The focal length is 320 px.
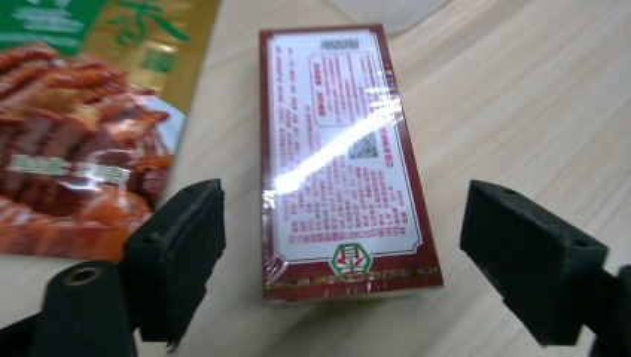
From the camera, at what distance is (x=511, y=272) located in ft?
0.256

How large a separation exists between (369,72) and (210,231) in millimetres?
96

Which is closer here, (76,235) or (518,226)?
(518,226)

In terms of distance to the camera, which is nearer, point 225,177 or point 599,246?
point 599,246

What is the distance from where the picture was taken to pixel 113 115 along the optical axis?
0.150 metres

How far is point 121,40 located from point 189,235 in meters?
0.150

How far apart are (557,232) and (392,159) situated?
0.205 feet

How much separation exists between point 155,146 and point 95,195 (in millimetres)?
32

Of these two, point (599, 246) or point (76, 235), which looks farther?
point (76, 235)

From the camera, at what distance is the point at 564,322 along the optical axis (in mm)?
66

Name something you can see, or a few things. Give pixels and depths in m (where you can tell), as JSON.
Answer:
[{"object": "flat red film-wrapped box", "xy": [338, 159]}, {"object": "red snack pouch", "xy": [66, 149], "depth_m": 0.141}]

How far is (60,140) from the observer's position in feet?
0.466

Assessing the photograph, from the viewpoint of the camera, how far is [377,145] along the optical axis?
12.4 cm

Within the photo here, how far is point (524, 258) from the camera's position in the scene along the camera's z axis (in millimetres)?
74

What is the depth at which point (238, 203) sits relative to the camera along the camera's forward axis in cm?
14.2

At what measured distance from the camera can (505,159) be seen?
0.151m

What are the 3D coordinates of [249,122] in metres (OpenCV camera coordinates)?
(-0.033, -0.028, 0.159)

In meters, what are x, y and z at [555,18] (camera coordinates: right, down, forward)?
(0.141, -0.094, 0.189)
